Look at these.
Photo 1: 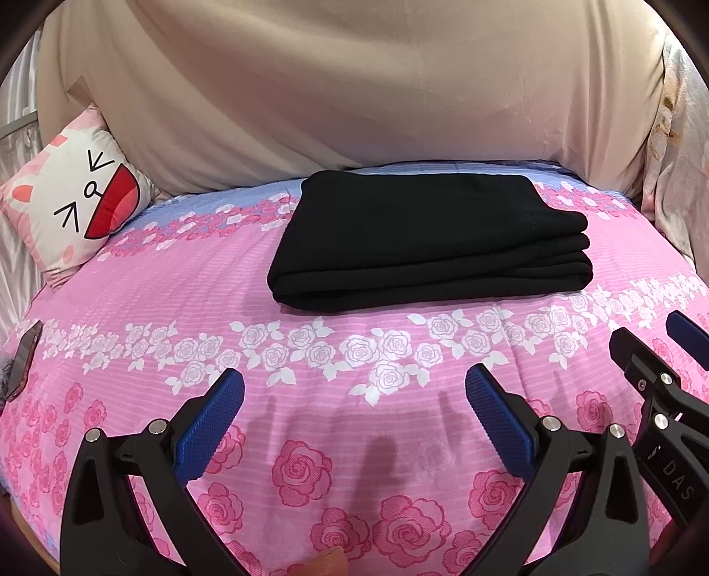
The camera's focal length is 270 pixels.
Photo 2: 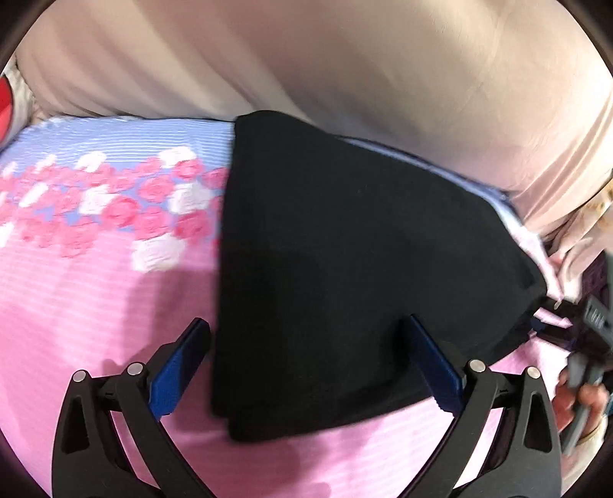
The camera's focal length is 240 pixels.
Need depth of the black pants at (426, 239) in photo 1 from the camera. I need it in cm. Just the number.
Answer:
20.2
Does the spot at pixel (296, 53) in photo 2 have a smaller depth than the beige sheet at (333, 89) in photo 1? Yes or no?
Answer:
yes
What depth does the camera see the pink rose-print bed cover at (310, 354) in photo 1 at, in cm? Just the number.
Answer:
18.7
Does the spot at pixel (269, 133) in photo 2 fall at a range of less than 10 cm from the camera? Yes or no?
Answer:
no
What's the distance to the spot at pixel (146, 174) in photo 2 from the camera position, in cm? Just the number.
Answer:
16.2
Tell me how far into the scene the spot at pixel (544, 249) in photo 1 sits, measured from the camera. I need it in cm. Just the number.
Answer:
19.5
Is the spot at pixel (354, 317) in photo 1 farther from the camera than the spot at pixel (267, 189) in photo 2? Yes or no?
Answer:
yes
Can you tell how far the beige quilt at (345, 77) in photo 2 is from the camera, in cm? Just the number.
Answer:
17.7
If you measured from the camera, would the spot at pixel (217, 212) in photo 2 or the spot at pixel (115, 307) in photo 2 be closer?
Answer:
spot at pixel (115, 307) in photo 2
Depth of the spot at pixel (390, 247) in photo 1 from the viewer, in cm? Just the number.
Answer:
20.2
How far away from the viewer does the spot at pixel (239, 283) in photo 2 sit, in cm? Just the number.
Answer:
11.5
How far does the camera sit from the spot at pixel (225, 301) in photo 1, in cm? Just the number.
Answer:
23.9
